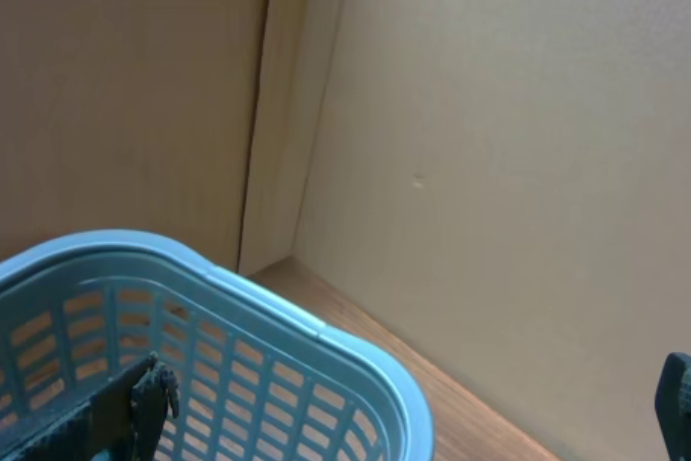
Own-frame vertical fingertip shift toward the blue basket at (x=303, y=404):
Down.
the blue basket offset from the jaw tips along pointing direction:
19 cm.
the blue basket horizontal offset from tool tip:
Left by 8 cm.
